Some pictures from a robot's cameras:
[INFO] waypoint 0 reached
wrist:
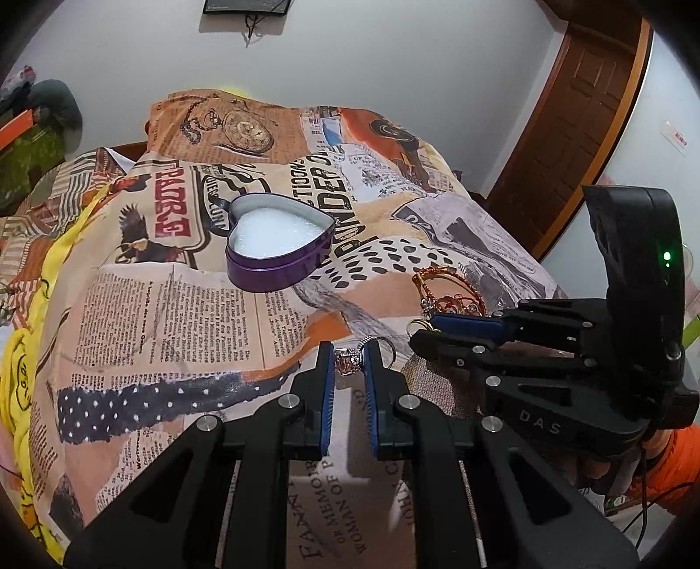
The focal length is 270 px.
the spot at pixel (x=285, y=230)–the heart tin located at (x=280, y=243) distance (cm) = 1.9
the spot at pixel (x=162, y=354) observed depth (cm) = 13.8
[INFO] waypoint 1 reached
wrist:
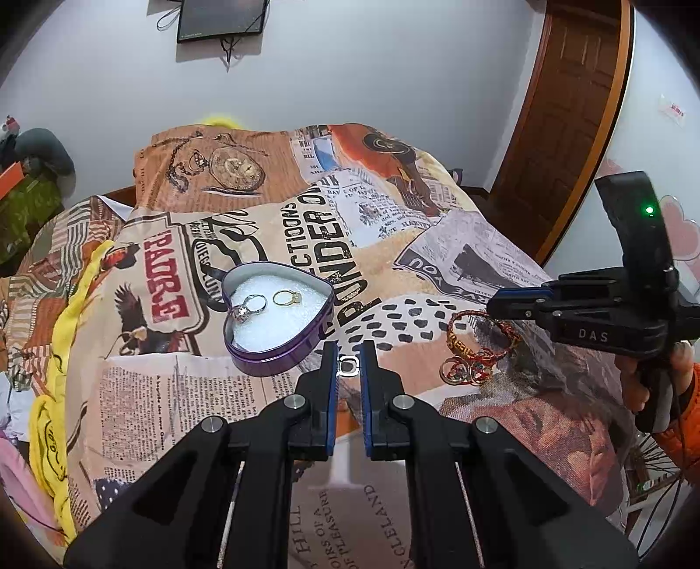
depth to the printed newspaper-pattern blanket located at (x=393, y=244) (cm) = 30.2
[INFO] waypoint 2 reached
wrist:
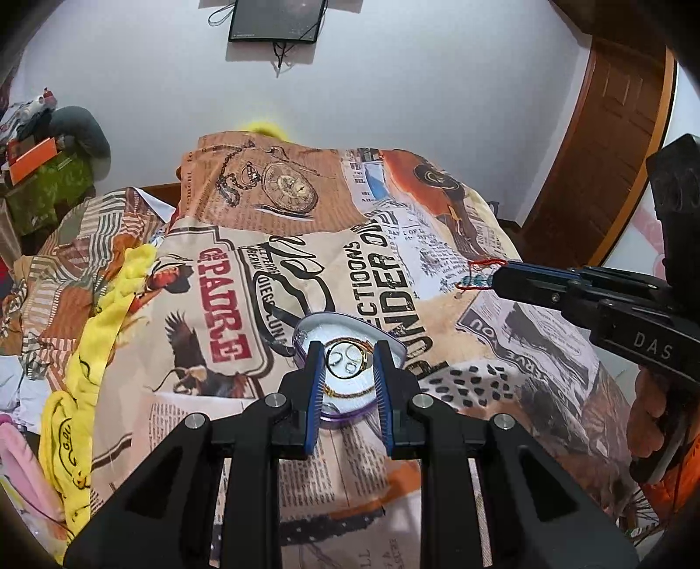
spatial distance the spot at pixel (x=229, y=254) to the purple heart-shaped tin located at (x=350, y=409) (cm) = 22.5
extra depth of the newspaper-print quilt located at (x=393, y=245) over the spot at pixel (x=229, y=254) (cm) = 9.4
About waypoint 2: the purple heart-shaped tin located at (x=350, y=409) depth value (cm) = 18.4
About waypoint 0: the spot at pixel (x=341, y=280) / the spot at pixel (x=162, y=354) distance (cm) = 14.0
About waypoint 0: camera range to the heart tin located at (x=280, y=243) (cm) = 22.0
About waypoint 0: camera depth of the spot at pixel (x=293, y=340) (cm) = 17.5
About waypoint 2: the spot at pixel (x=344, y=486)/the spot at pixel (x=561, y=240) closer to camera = spot at pixel (x=344, y=486)
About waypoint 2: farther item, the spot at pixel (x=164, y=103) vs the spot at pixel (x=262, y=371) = spot at pixel (x=164, y=103)
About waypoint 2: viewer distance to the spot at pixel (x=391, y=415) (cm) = 7.6
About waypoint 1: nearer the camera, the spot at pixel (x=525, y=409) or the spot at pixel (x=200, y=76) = spot at pixel (x=525, y=409)
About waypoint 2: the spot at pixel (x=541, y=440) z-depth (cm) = 16.3
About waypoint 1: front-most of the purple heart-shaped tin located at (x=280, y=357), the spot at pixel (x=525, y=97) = purple heart-shaped tin located at (x=280, y=357)
